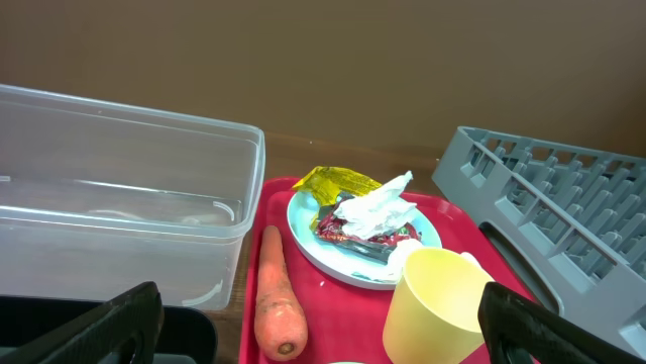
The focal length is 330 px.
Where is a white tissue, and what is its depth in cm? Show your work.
Location: (375, 212)
Edge pixels: (371, 191), (390, 232)
Span in pixels = √((390 − 371)² + (232 − 191)²) = 45 px
Physical span ≈ 4.9 cm
Depth = focal length × physical span / span in pixels = 330 × 4.9 / 45 = 35.9 cm
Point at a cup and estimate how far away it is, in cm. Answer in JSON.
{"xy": [431, 329], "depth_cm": 21.6}
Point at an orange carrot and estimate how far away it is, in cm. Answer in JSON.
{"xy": [281, 324], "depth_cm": 23.3}
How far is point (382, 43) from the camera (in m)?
0.55
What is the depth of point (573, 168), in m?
0.56
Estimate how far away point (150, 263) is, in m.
0.23
